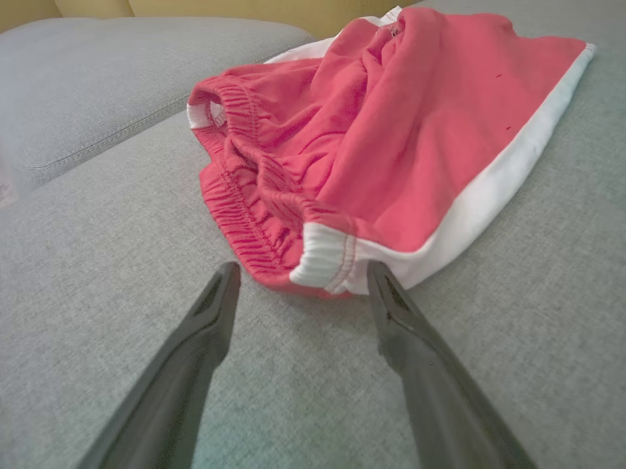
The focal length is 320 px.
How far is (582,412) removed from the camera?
0.096 metres

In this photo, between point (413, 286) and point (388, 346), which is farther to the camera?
point (413, 286)

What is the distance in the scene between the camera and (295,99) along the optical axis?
0.199 meters

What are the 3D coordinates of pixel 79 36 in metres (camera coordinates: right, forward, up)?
(-0.636, 0.845, 0.544)

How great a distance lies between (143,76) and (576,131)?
1.747ft

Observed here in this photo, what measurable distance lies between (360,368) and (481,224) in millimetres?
79

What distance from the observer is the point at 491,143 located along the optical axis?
0.535 ft

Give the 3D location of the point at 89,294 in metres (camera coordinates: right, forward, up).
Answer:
(-0.105, 0.143, -0.028)

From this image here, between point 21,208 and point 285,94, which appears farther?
point 21,208

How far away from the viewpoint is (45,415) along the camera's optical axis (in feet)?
0.350

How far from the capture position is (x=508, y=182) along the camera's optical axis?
5.84 inches

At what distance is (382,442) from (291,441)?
0.028 m

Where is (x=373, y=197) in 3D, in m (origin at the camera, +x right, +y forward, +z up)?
(0.026, 0.141, 0.016)

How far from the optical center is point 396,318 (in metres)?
0.082

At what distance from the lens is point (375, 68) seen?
0.197 meters

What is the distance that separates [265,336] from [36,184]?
452 millimetres

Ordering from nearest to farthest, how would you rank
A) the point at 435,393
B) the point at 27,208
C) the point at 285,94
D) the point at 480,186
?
the point at 435,393
the point at 480,186
the point at 285,94
the point at 27,208

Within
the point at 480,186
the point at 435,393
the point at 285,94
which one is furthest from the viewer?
the point at 285,94

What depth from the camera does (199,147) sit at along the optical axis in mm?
228

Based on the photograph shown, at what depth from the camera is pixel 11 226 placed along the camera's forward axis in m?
0.211

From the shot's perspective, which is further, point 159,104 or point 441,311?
point 159,104

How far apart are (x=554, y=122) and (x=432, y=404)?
7.43 inches

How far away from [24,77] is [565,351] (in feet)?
3.027
